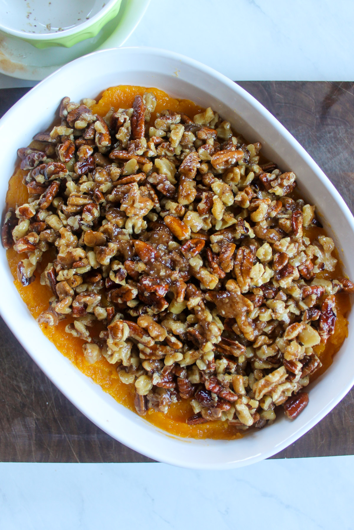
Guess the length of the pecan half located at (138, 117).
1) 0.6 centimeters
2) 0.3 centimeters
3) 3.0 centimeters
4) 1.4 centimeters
3
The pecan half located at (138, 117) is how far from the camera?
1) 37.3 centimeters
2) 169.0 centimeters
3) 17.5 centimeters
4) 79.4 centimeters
1
